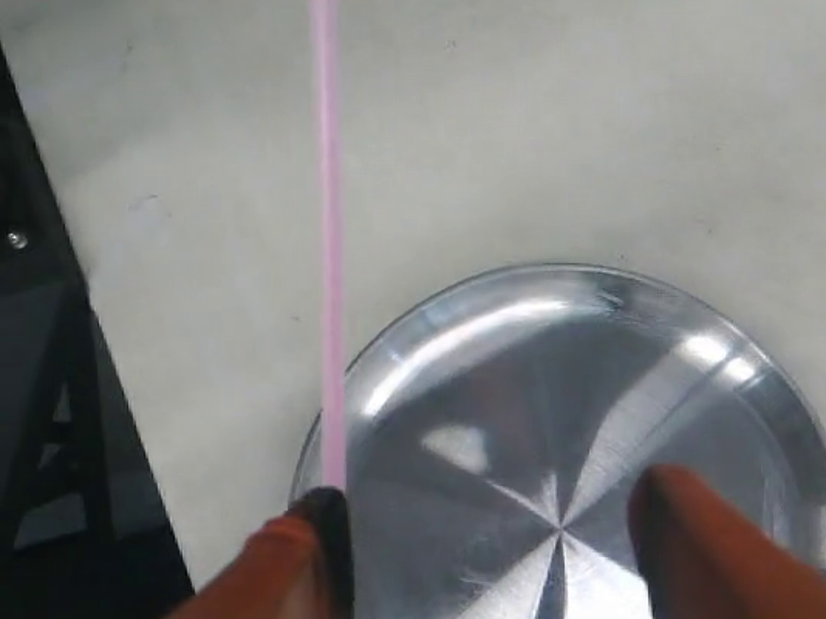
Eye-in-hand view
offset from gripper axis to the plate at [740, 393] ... Right: 4.8 inches, down: 3.4 inches
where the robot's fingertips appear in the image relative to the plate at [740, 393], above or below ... Below
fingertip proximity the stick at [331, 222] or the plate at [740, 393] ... The plate
